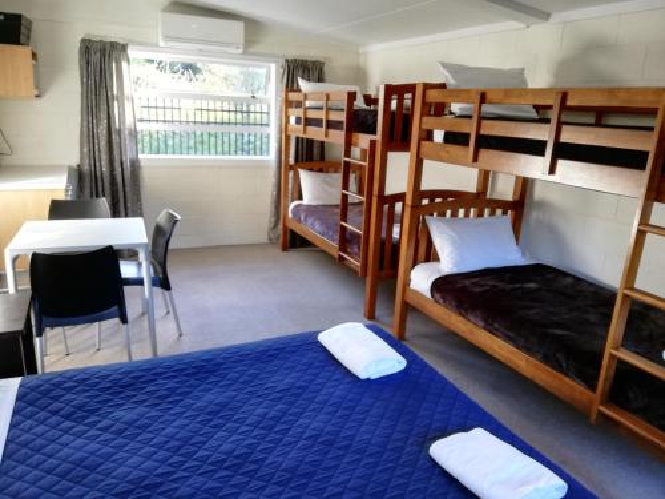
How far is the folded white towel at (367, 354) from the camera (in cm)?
180.4
